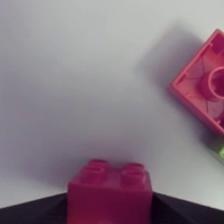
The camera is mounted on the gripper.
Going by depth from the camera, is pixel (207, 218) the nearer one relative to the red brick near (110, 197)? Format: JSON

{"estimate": true}

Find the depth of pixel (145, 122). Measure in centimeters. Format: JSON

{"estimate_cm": 12.0}

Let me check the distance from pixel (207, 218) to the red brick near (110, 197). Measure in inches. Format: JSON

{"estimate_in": 2.0}

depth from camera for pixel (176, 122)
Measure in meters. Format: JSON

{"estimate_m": 0.118}

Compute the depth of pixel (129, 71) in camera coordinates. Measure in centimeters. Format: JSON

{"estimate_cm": 12.1}

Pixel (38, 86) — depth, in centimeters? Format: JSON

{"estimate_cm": 12.7}

